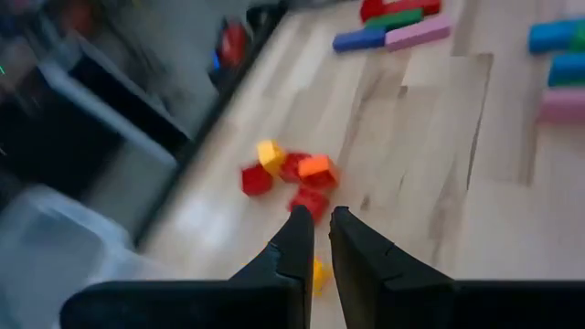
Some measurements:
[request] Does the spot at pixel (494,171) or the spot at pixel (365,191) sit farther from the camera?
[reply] The spot at pixel (365,191) lies farther out.
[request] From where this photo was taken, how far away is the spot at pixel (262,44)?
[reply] I'd say 54.0 cm.
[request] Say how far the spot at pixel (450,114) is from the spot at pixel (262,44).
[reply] Somewhere around 36.6 cm.
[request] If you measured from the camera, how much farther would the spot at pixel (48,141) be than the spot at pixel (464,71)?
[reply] Looks like 169.3 cm.
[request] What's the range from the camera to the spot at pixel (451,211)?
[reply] Its depth is about 25.1 cm.
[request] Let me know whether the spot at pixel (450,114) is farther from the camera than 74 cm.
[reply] no
